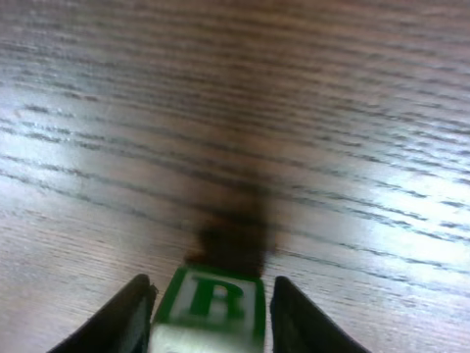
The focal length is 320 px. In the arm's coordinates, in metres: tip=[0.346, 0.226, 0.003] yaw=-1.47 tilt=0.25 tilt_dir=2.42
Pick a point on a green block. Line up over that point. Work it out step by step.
Green block: pixel (209, 320)
Spot straight below the gripper: (209, 292)
Offset right in the image ≈ 0.001 m
Offset up in the image ≈ 0.001 m
Image right, in the arm's axes = (cos(yaw), sin(yaw)) = (cos(-1.47), sin(-1.47)) = (0.101, -0.995)
Image up, in the arm's axes = (-sin(yaw), cos(yaw)) = (0.995, 0.101)
Move = offset right × image right + offset up × image up = 0.001 × (0.101, -0.995) + 0.001 × (0.995, 0.101) = (0.001, -0.001) m
New position = tip + move = (0.346, 0.226) + (0.001, -0.001) = (0.347, 0.225) m
Distance to move = √(0.001² + (-0.001)²) = 0.001 m
Lined up before moving (within 0.02 m)? 0.001 < 0.02, so yes
